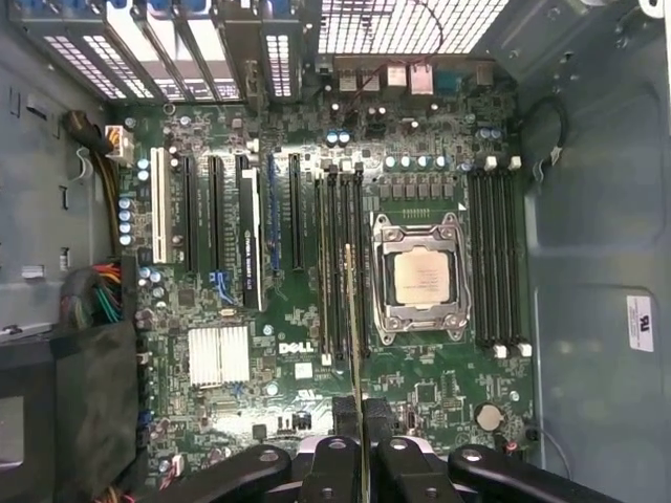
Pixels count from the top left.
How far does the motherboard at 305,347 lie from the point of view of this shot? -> approx. 32.4 centimeters
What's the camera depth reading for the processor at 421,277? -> approx. 32.5 centimeters
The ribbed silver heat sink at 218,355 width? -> approx. 4.3 centimeters
